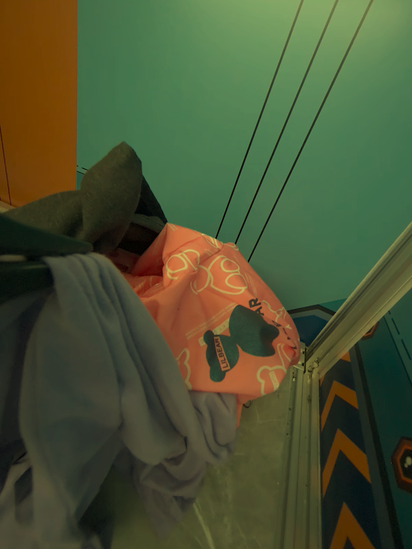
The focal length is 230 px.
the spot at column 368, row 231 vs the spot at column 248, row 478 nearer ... The spot at column 248, row 478
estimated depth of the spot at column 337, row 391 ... 38.7 centimeters
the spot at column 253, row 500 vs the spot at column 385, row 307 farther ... The spot at column 385, row 307
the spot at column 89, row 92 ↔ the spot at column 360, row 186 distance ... 46.4 centimeters
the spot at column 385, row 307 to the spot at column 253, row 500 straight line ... 30.1 centimeters
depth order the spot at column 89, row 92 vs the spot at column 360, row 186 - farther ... The spot at column 89, row 92
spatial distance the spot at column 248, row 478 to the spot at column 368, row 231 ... 36.3 centimeters
